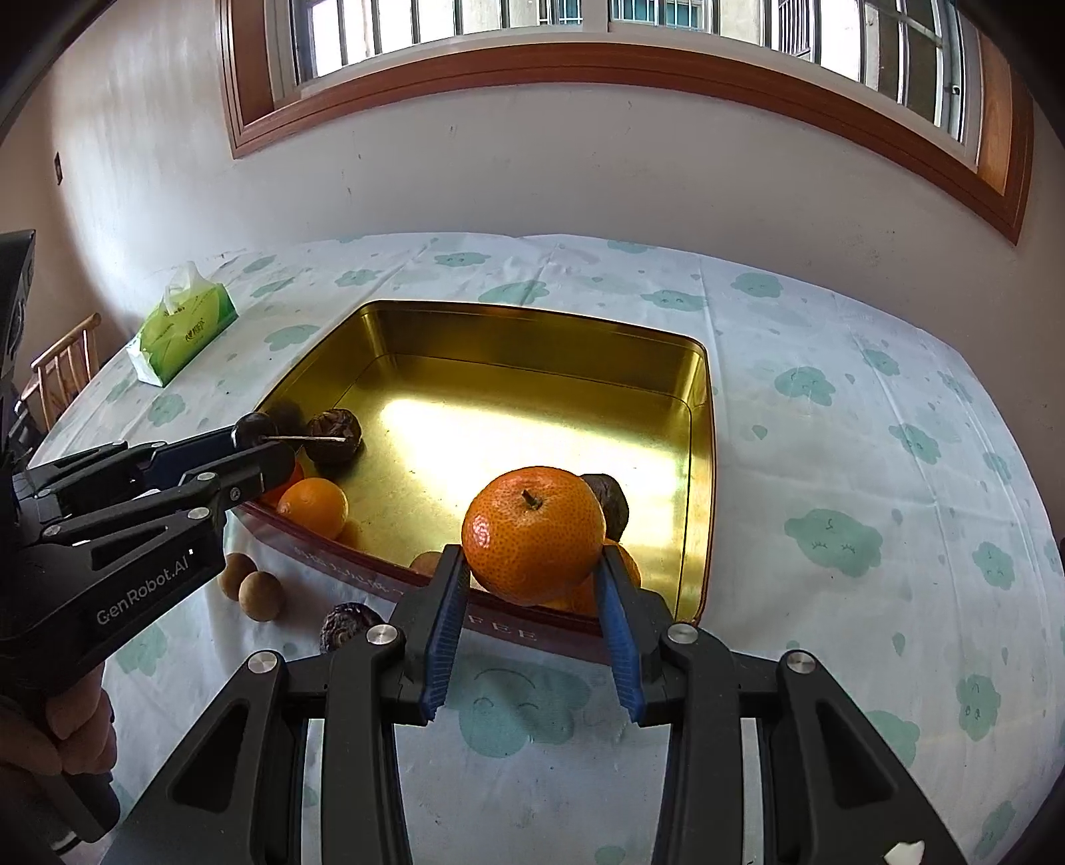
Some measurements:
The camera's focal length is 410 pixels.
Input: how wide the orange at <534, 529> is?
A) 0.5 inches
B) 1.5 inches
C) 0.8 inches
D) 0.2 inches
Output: B
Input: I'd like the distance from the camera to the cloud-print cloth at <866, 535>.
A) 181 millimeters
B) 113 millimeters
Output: A
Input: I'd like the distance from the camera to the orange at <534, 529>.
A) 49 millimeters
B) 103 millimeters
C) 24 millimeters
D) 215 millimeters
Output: B
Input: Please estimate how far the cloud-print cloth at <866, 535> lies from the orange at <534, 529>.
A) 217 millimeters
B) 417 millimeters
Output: A
